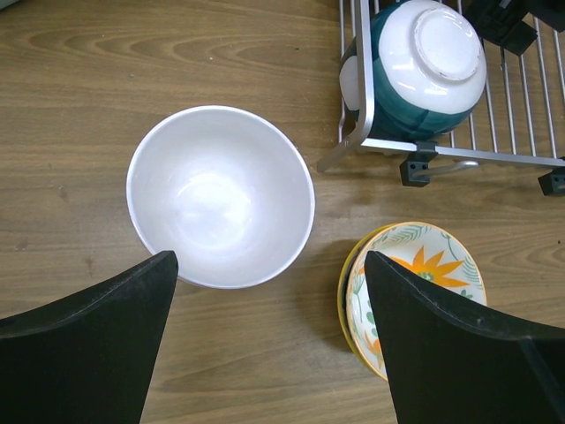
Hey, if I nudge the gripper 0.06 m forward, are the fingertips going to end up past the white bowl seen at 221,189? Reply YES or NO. NO
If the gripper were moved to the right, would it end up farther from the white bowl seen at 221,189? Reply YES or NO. YES
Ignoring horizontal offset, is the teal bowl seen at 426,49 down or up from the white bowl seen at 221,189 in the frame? up
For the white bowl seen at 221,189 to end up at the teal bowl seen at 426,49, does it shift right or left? right
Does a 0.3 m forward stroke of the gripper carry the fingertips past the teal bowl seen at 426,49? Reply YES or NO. YES
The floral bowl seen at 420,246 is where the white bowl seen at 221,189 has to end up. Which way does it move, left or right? right
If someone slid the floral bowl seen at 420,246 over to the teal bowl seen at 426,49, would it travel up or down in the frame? up
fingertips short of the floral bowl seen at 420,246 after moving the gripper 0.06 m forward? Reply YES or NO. YES
